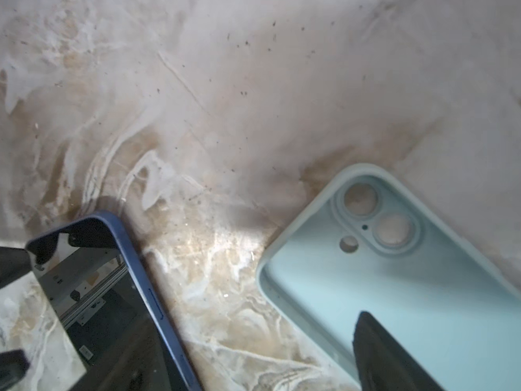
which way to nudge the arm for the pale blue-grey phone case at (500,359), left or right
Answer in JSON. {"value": "right"}
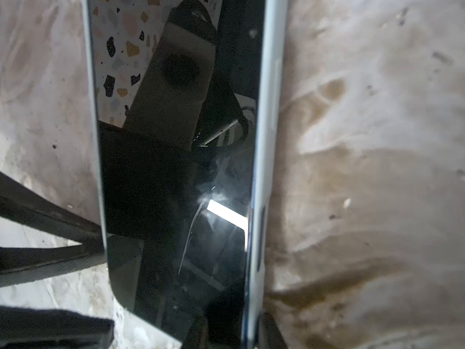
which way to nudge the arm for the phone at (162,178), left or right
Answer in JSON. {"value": "left"}
